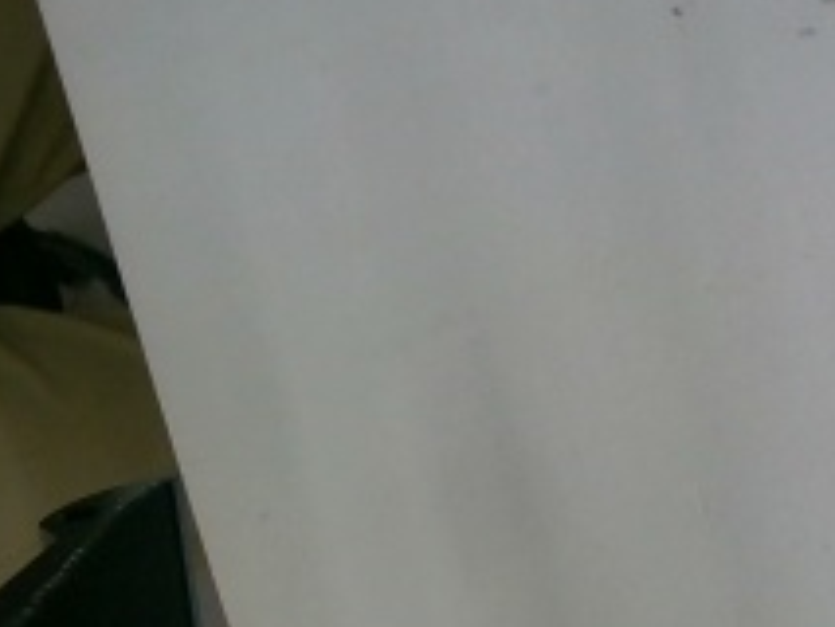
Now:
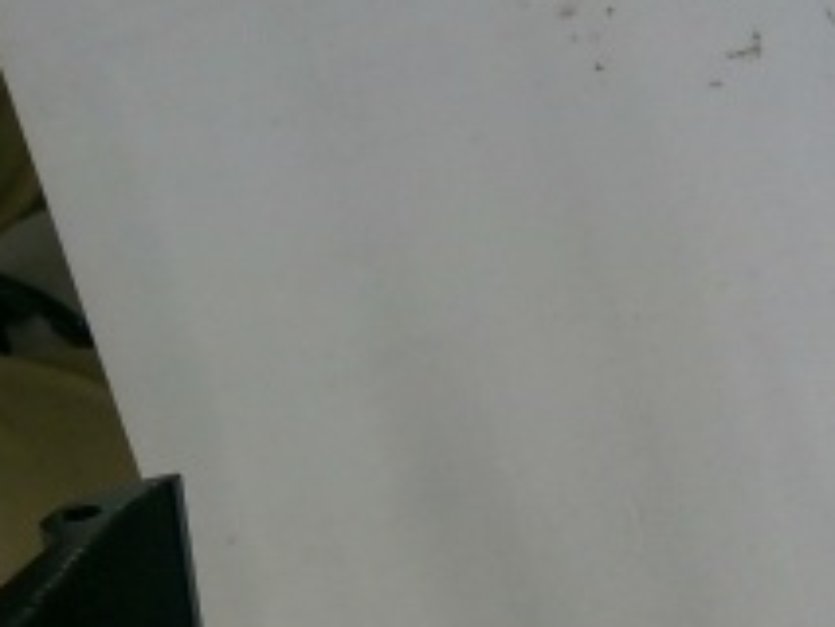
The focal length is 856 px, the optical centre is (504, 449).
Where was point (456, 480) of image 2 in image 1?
[505, 459]
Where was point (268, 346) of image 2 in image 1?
[310, 309]
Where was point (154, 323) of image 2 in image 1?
[192, 281]
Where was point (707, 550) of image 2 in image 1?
[776, 547]
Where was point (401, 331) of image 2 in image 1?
[452, 297]
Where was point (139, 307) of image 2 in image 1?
[176, 264]
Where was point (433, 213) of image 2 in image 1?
[490, 170]
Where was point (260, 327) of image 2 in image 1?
[302, 288]
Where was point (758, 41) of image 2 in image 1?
out of view
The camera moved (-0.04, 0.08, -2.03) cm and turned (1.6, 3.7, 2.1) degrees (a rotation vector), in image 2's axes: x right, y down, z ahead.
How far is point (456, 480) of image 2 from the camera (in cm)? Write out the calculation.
Match in image 1: (505, 459)
Lens distortion: small
Corrected for the turn = (505, 459) rotated by (-1.6, -3.7, -2.1) degrees = (450, 484)
Disparity in x = 450 - 456 = -6 px, too small to triangulate
Depth ≈ 27.3 cm
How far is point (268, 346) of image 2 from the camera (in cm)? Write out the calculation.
Match in image 1: (310, 309)
Lens distortion: small
Corrected for the turn = (310, 309) rotated by (-1.6, -3.7, -2.1) degrees = (247, 340)
Disparity in x = 247 - 268 = -21 px
Pixels from centre = 247 - 504 = -257 px
Depth = (focal length · move right - pixels from centre · move ahead) / disparity = (856 · (-0.04) - (-257) · (-2.03)) / (-21) = (-34.24 - 521.71) / (-21) = -555.95 / (-21) = 26.5 cm
